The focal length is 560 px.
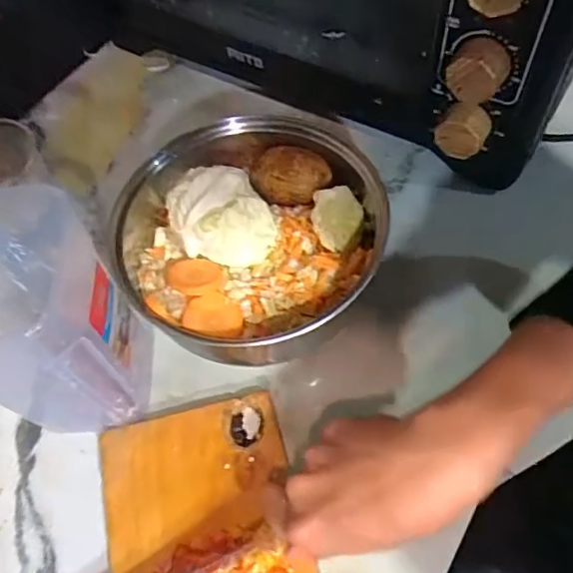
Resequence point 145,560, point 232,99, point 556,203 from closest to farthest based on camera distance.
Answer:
point 145,560
point 556,203
point 232,99

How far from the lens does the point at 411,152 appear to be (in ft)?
1.757

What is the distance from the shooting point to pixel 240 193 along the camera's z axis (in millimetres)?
422

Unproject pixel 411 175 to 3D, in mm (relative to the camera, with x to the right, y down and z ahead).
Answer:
(119, -106, 531)

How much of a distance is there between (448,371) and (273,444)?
0.145 meters

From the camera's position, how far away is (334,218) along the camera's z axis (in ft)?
1.438

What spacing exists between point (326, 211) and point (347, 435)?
18.4 centimetres

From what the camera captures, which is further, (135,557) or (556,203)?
(556,203)

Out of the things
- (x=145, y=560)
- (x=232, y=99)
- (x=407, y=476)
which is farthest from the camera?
(x=232, y=99)

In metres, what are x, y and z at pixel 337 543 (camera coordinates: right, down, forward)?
(0.028, 0.140, 0.304)

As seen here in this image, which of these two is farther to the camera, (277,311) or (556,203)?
(556,203)

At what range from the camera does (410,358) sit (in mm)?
435

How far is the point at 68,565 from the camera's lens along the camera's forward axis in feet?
1.271

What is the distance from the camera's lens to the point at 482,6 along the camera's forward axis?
35.5 cm

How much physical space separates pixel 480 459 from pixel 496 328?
18.0 centimetres

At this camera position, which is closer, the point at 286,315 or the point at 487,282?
the point at 286,315

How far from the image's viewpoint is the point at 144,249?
471 mm

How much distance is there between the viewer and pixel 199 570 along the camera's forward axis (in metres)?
0.362

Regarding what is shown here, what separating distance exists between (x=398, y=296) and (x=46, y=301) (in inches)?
10.74

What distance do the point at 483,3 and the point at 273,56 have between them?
22.7cm

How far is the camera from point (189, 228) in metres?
0.424

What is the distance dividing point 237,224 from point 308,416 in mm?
159

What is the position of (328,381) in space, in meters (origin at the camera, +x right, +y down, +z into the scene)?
(0.033, 0.074, 0.435)
